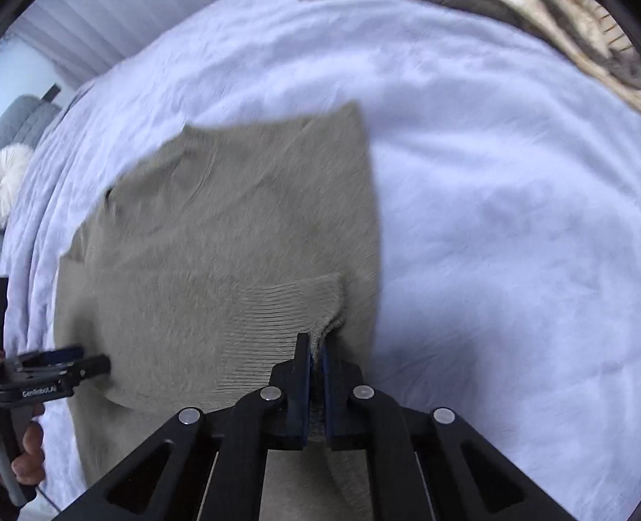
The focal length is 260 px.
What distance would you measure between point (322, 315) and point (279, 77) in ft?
0.793

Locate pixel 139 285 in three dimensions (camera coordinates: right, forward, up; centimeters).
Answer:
(-14.6, 17.6, -1.8)

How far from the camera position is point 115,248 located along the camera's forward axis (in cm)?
19.8

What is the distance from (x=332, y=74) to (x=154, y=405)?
295mm

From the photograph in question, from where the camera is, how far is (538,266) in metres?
0.107

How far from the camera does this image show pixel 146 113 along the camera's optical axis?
32.0 cm

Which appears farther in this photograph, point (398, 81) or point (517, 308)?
point (398, 81)

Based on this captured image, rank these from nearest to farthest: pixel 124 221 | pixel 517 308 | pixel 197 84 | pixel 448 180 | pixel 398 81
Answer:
pixel 517 308 → pixel 448 180 → pixel 398 81 → pixel 124 221 → pixel 197 84

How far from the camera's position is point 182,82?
0.267 meters

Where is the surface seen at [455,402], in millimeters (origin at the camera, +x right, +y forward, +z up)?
(70, 108, -71)

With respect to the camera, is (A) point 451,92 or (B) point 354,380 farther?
(A) point 451,92

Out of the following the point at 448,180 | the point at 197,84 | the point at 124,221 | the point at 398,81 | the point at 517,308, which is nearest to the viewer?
the point at 517,308

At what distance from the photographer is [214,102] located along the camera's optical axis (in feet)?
0.814

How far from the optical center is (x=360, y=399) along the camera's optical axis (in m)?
0.073

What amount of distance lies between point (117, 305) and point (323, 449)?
203 millimetres

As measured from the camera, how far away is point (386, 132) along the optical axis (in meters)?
0.154

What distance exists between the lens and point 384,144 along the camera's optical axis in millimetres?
155

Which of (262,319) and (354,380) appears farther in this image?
(262,319)

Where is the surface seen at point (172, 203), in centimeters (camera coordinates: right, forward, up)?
(-11.9, 18.5, 4.7)

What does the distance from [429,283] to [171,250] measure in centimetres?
17.3

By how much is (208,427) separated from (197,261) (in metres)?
0.120

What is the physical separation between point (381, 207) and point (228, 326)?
0.112 metres

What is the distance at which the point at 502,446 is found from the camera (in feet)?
0.298
